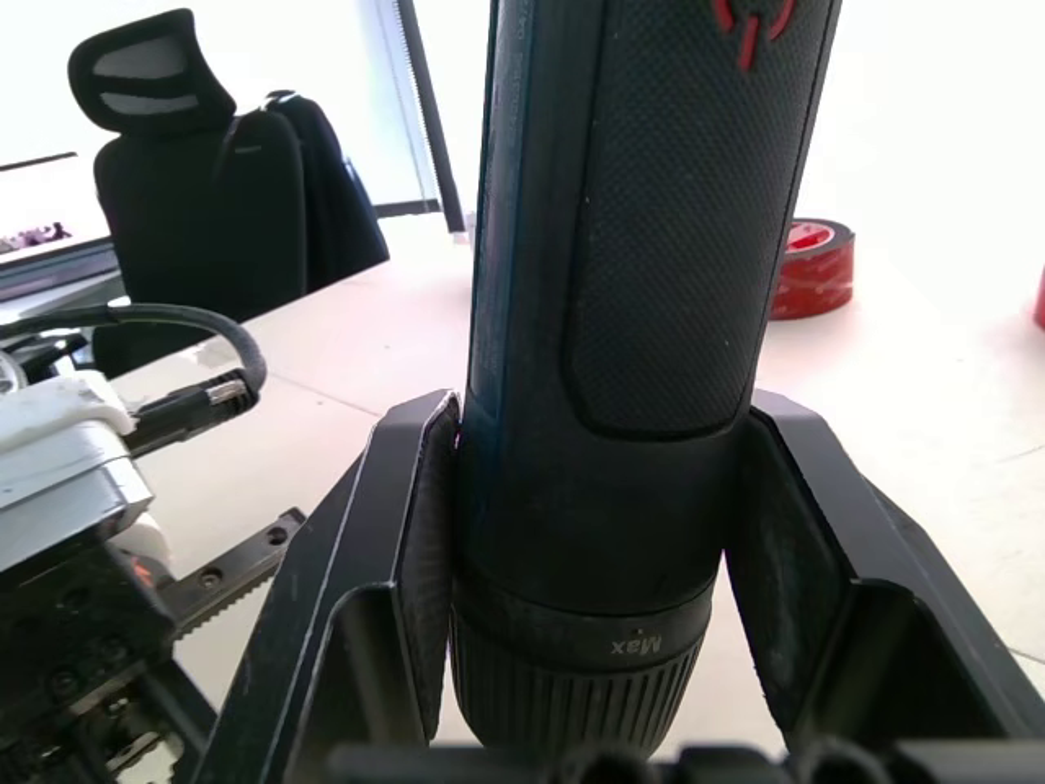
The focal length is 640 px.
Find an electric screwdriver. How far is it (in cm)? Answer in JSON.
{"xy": [647, 123], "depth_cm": 5.9}
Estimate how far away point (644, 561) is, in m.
0.076
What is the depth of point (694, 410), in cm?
7.0
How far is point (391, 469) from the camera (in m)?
0.072
